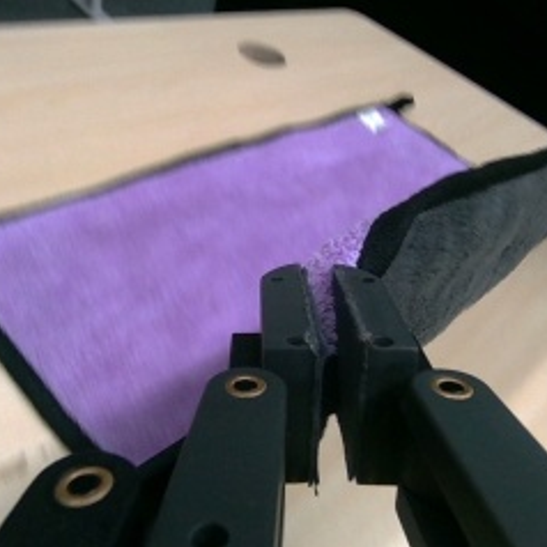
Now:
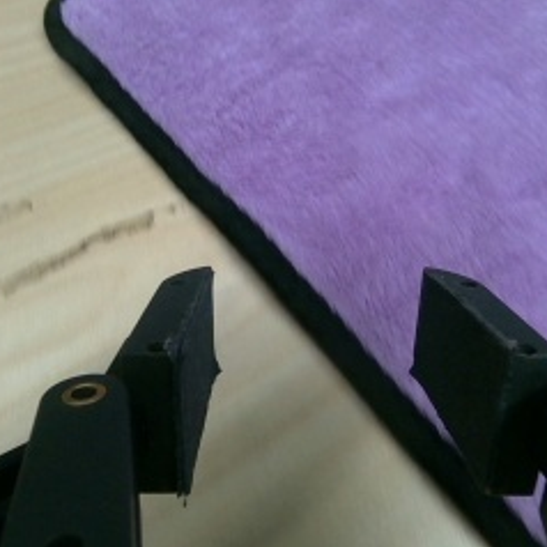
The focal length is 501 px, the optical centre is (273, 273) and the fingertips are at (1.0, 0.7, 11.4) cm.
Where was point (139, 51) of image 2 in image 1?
[17, 292]
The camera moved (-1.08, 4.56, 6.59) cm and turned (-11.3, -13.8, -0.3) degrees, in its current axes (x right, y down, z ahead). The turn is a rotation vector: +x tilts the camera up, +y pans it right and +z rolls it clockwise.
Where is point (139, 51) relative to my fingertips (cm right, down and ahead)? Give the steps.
Match in image 1: (17, 292)
Lens distortion: small
Without the rotation = (17, 292) rotated by (11.3, 13.8, 0.3) degrees = (153, 194)
Parallax in y = 194 - 51 = 143 px
Pixels from centre = 194 - 273 = -79 px
Depth = (focal length * move down - pixels from centre * move ahead) / parallax = (501 * 4.56 - (-79) * 6.59) / 143 = (2284.56 - (-520.61)) / 143 = 2805.17 / 143 = 19.6 cm
Right of the camera = (x - centre x) * depth / focal length = (139 - 273) * 19.6 / 501 = -5.2 cm
Down from the camera = (y - centre y) * depth / focal length = (51 - 273) * 19.6 / 501 = -8.7 cm
From the fingertips = (right, down, depth) - fingertips = (-5.2, -8.7, 19.6) - (1.0, 0.7, 11.4) = (-6.2, -9.4, 8.2) cm
Between the fingers? no
